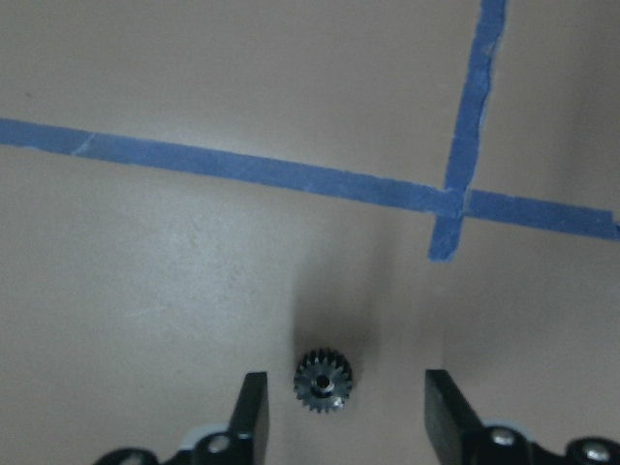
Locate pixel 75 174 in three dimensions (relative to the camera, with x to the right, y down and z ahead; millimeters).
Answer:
(-92, -22, 175)

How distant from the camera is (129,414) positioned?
0.188 m

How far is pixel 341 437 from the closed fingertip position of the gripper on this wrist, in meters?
0.031

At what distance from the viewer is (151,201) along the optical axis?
174 millimetres

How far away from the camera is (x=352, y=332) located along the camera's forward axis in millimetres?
173

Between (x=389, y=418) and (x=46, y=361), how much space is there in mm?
144

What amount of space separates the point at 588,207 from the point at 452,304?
58mm

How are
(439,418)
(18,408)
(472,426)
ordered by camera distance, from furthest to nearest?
(18,408), (439,418), (472,426)

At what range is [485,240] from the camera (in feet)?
0.537

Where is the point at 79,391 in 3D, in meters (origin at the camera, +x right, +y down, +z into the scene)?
(-0.097, 0.067, 0.189)

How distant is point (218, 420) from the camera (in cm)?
18.4

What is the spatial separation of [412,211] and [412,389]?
69mm

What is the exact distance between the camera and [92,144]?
17.3 centimetres

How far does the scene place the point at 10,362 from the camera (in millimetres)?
190

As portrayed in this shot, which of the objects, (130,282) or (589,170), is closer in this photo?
(589,170)

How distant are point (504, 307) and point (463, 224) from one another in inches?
1.37

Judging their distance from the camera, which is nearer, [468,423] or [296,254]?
[468,423]

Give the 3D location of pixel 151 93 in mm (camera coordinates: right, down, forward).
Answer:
(-60, -52, 168)

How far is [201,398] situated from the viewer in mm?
184

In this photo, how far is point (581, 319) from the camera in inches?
6.48

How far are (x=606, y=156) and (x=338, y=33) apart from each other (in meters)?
0.103

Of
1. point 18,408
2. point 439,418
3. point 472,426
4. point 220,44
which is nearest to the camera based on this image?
point 472,426

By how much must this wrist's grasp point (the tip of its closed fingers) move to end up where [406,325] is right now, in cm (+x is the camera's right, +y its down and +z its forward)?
(2.4, -2.2, 1.1)

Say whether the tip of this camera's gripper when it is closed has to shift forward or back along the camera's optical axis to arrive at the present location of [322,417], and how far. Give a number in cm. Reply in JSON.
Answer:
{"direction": "forward", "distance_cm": 2.0}

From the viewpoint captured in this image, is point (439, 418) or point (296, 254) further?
point (296, 254)

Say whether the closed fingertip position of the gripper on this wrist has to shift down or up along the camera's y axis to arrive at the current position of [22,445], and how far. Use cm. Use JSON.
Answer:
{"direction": "down", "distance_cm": 3.5}

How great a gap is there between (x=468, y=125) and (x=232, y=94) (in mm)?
85
